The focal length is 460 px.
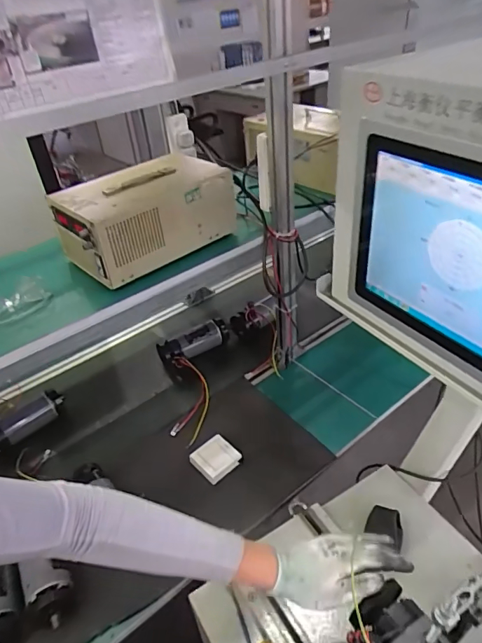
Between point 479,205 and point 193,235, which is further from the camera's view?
point 193,235

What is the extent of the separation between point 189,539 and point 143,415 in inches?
25.21

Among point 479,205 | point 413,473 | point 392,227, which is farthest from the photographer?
point 413,473

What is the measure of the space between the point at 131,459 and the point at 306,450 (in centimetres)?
38.7

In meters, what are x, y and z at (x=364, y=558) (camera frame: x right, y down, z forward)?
(0.153, 0.294, 0.573)

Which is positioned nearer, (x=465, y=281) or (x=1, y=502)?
(x=1, y=502)

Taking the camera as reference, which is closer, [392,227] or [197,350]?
[392,227]

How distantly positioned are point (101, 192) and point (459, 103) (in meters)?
0.63

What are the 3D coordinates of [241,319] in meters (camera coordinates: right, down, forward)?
(0.001, -0.007, 1.334)

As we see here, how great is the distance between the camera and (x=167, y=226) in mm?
915

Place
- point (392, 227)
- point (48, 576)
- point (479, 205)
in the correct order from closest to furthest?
point (479, 205)
point (392, 227)
point (48, 576)

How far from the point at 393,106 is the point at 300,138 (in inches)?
24.21

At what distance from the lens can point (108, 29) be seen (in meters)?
0.60

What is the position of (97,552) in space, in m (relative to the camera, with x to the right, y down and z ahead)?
(-0.153, 0.246, 0.492)

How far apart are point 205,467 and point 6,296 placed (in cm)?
53.1

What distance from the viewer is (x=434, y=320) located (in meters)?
0.66

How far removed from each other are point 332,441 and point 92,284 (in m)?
0.63

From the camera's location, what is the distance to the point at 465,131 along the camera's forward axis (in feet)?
1.68

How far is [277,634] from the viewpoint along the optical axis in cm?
72.1

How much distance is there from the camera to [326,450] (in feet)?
3.31

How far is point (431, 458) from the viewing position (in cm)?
91.4

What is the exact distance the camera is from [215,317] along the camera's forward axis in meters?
1.34

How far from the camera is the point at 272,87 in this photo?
0.79m
